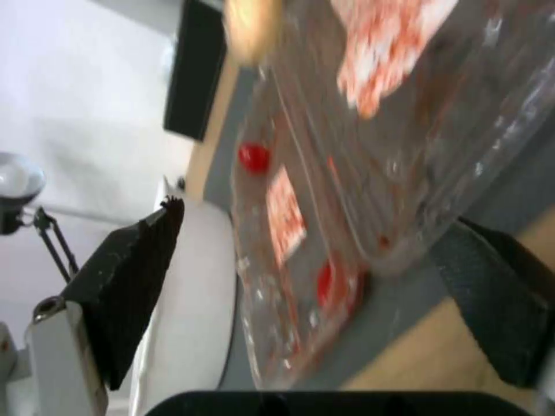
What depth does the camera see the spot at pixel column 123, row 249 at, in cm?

8.6 cm

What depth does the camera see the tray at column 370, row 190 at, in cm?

16.6 cm

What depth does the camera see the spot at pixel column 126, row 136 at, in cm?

78.1 cm

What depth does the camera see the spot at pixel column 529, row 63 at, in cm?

10.4 cm

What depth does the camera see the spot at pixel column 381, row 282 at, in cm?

15.0 cm

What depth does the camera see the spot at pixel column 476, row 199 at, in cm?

11.4 cm

